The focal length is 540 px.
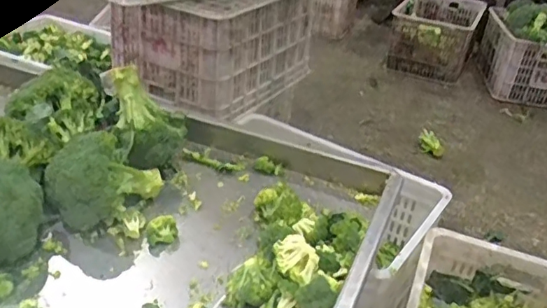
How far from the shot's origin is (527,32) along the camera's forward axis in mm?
1837

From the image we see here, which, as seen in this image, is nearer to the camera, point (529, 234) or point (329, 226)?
point (329, 226)

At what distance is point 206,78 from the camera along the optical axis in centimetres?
118.9

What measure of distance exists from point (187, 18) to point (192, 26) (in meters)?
0.019

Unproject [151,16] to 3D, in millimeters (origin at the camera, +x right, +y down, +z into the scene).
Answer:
(-268, -302, 1188)

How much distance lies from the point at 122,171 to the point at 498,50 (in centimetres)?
170.5

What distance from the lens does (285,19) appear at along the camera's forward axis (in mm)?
1319

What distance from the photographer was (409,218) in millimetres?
1203

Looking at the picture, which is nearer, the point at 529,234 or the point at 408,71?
the point at 529,234

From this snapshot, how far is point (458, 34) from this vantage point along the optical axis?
2074mm

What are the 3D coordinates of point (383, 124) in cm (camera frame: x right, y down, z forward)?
(36.9, -9.7, 181.1)

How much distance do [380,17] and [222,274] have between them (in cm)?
221.9

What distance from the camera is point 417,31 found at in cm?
207.4

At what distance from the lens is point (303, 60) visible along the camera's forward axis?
147.7 cm

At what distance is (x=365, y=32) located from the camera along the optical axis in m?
2.411

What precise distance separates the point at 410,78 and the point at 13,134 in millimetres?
1624

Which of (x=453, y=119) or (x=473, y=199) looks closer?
(x=473, y=199)

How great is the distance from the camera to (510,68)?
1936mm

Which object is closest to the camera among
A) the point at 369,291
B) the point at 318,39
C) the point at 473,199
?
the point at 369,291

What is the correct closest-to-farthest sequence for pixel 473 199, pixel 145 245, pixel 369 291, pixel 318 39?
1. pixel 145 245
2. pixel 369 291
3. pixel 473 199
4. pixel 318 39

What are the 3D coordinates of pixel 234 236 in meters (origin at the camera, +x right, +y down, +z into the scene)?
(-0.054, 0.115, 0.752)

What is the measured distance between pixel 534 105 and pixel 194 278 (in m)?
1.770

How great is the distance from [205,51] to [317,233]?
1.900 feet
